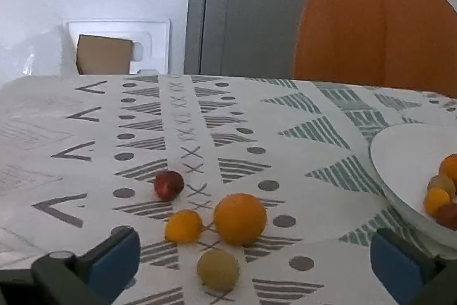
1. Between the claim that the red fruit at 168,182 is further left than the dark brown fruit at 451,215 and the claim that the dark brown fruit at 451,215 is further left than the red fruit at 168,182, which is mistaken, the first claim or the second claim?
The second claim.
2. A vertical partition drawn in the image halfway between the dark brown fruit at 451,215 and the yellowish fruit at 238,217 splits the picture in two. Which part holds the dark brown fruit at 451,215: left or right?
Right.
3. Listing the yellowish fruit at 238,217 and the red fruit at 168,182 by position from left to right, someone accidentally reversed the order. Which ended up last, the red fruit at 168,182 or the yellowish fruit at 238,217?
The red fruit.
